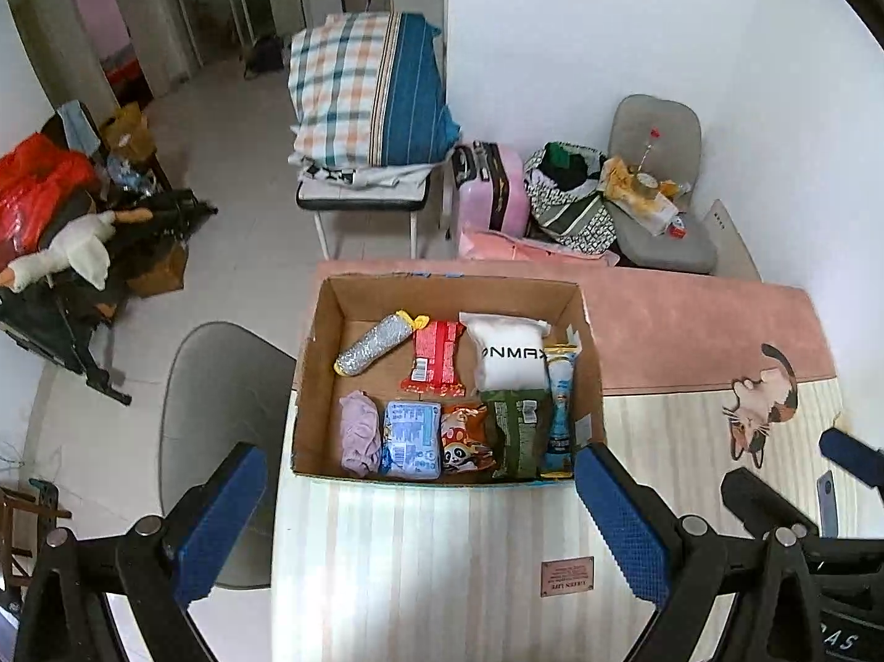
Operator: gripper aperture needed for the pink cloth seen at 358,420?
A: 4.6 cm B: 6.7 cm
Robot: A
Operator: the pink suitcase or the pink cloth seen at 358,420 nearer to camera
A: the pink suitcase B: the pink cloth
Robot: B
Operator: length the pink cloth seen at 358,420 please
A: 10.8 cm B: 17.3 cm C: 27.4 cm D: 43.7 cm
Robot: A
